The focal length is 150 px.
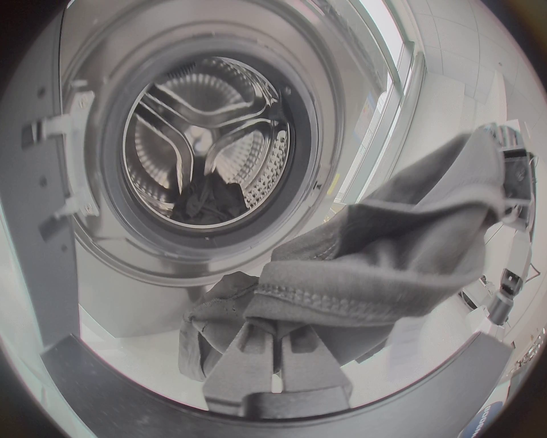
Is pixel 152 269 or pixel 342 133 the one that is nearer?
pixel 152 269

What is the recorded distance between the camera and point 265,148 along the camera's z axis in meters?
0.528

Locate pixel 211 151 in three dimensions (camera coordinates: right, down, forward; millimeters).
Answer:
(-184, -202, 402)

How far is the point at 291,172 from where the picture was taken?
30.3 centimetres

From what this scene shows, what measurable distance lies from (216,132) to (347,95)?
1.141ft

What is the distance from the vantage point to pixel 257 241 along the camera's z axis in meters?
0.306

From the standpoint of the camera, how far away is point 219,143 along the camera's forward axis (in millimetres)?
403

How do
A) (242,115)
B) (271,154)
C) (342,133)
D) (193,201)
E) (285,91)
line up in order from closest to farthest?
(285,91) < (342,133) < (193,201) < (242,115) < (271,154)

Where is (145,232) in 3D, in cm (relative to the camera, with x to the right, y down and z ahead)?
(-17.5, 1.8, 16.5)

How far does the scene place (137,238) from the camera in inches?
6.24

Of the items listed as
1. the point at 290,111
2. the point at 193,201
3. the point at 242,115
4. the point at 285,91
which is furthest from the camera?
the point at 242,115

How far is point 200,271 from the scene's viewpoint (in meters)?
0.255

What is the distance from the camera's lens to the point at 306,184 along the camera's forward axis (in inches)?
11.41

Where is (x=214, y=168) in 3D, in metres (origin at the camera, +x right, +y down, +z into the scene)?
(-0.188, -0.160, 0.444)

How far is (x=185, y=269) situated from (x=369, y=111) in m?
0.515

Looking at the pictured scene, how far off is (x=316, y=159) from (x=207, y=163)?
0.326 meters

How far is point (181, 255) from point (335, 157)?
1.150ft

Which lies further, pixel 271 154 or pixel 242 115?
pixel 271 154

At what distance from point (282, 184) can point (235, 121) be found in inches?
10.39

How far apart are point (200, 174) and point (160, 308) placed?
0.375m

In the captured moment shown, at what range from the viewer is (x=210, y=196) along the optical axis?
360mm

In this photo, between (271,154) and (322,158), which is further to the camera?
(271,154)

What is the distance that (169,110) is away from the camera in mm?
281
